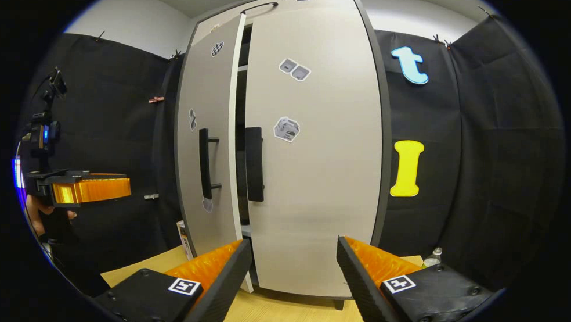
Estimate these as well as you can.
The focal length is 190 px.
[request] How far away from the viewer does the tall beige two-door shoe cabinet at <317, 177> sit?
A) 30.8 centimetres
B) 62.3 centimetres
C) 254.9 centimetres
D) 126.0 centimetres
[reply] A
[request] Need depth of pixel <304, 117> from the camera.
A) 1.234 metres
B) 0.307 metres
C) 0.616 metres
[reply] B
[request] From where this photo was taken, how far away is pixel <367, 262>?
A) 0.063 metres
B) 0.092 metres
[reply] B
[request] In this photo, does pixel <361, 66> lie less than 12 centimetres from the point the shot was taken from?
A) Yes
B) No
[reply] B
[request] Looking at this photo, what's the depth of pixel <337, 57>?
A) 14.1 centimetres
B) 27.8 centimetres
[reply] B
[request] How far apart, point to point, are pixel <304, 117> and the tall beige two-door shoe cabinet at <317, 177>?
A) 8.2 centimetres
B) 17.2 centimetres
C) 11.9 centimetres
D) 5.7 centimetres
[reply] C
